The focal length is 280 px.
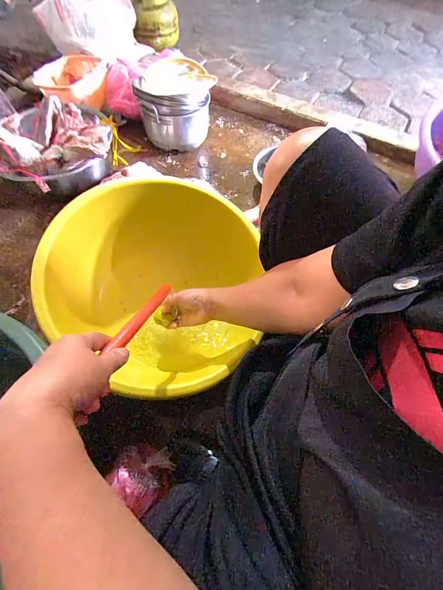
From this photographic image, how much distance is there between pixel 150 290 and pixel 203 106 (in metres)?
0.641

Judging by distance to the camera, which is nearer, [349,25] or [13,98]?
[13,98]

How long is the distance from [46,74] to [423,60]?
1.769m

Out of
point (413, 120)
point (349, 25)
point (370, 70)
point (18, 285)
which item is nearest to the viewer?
point (18, 285)

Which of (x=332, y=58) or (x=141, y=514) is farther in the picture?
(x=332, y=58)

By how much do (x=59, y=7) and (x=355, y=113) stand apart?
1.184 metres

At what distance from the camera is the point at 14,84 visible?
1016 millimetres

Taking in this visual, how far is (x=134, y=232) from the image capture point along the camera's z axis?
2.080 ft

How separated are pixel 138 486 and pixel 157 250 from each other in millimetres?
475

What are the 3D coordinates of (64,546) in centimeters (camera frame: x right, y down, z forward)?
(-8.1, 13.1, 14.6)

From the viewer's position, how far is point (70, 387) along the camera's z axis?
19.8cm

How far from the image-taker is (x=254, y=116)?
1124 millimetres

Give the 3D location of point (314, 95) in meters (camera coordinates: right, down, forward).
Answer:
(0.416, -0.892, 1.260)

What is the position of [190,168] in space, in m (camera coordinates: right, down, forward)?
(-0.111, -0.448, 0.996)

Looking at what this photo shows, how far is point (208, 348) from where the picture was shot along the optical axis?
25.44 inches

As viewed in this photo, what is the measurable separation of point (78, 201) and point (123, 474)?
1.629 ft

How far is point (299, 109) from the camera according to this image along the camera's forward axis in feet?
3.491

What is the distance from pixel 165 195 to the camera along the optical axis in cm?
59.8

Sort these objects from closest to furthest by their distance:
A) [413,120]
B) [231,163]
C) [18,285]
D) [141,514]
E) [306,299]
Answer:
[306,299], [141,514], [18,285], [231,163], [413,120]

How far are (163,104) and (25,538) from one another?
998mm

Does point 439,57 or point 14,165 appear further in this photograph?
point 439,57

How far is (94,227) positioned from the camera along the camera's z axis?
572 millimetres

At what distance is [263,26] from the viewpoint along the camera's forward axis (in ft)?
4.960
